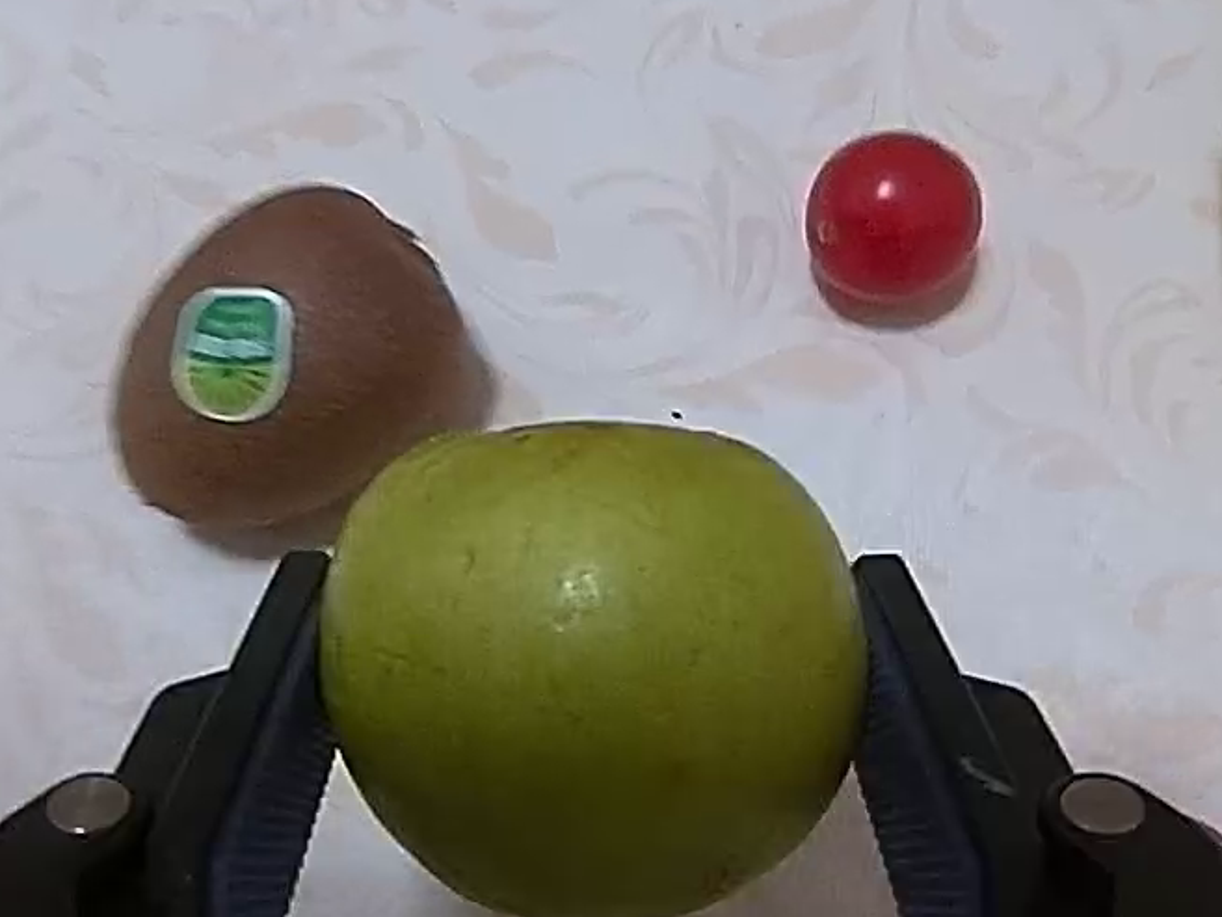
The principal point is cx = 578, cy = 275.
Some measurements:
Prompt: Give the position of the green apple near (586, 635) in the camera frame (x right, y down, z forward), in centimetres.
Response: 0.0, 2.7, 8.8

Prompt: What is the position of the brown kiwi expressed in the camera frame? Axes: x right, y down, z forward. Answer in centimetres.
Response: -4.3, 0.8, 16.8

